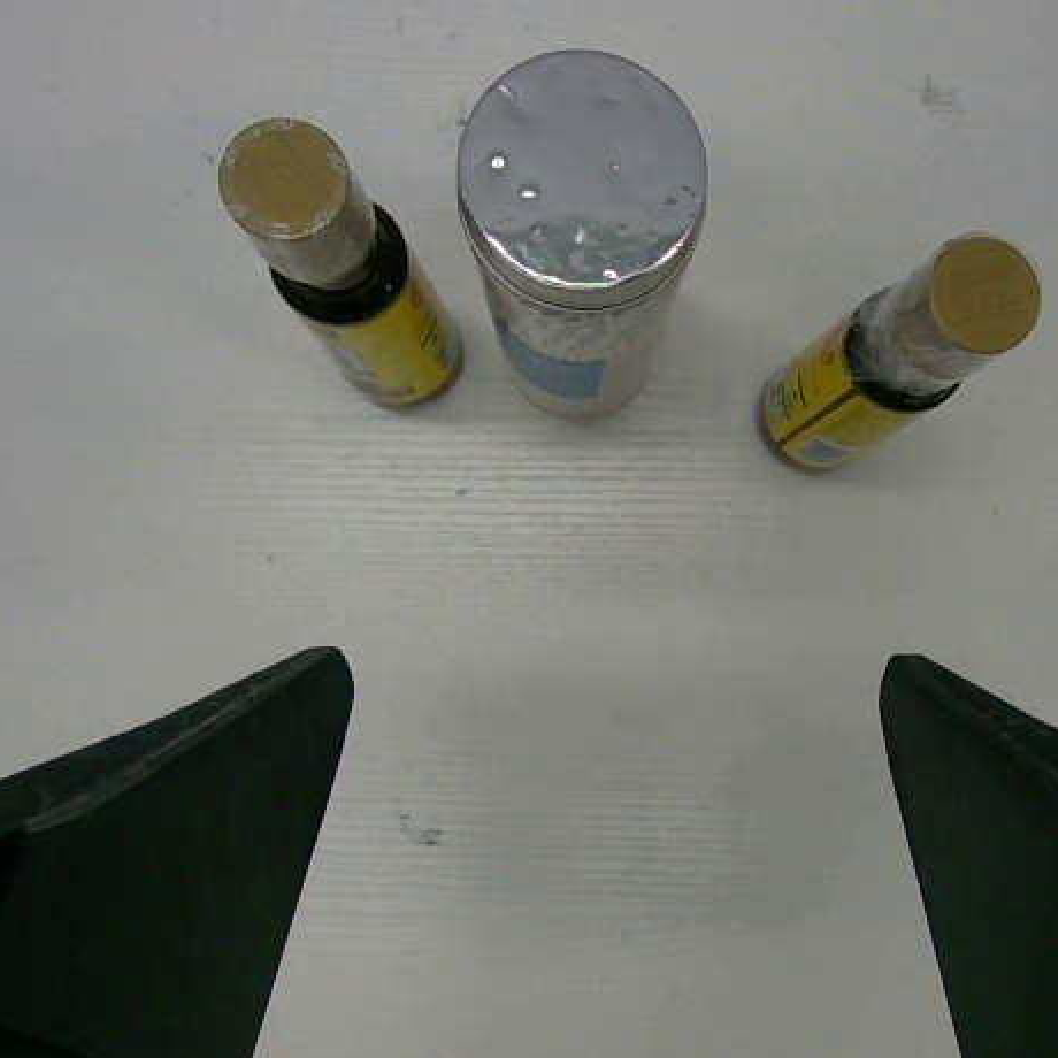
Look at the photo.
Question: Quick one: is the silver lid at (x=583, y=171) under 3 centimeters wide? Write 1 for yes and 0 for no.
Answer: 0

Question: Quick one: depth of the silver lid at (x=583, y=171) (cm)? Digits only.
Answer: 19.9

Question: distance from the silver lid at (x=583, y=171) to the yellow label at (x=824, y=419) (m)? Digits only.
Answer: 0.120

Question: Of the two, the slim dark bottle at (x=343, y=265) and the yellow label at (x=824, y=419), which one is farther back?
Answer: yellow label

